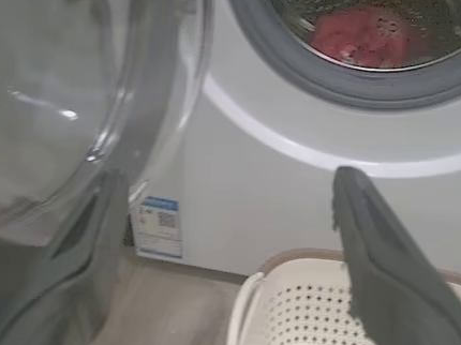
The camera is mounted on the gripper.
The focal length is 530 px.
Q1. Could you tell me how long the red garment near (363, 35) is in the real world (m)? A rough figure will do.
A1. 0.10 m.

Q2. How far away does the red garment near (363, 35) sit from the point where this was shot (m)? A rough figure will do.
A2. 0.55 m.

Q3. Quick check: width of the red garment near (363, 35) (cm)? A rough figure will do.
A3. 7 cm.

